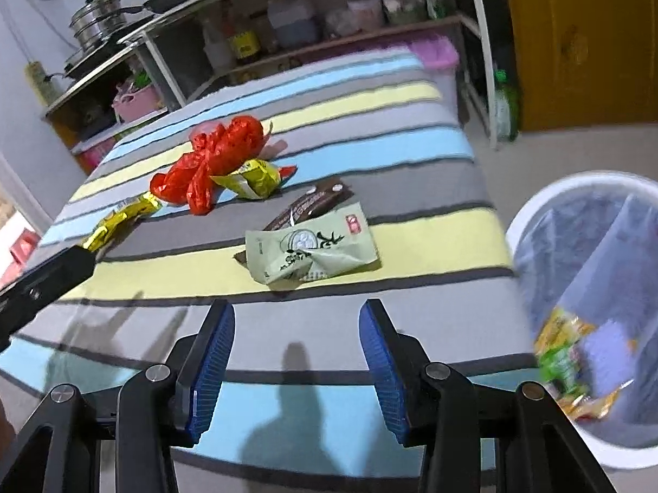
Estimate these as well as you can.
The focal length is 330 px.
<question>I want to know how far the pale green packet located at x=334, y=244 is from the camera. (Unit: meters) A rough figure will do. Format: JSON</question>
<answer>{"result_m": 0.21}</answer>
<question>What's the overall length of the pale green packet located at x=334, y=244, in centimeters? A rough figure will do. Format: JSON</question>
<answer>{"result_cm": 8}</answer>
